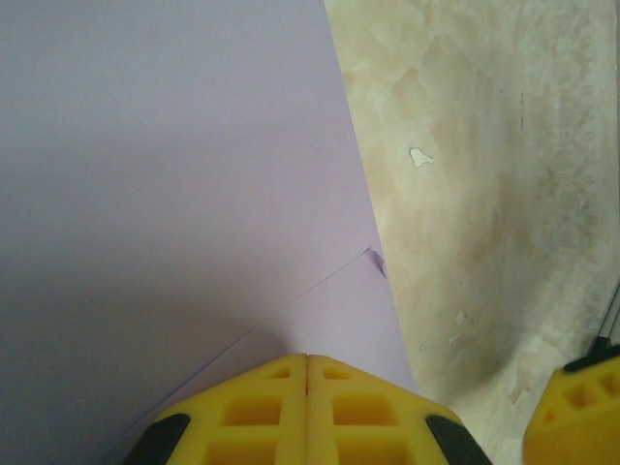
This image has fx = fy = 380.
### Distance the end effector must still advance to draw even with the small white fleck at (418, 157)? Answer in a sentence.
In the pointing direction, the distance still to close between the jaws and the small white fleck at (418, 157) is 67 mm.

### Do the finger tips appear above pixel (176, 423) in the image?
Yes.

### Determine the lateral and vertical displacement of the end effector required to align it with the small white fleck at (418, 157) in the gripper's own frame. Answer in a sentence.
The in-plane displacement from the gripper axis to the small white fleck at (418, 157) amounts to 40 mm right and 37 mm up.

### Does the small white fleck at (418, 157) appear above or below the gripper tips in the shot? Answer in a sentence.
In the shot, the small white fleck at (418, 157) is above the gripper tips.

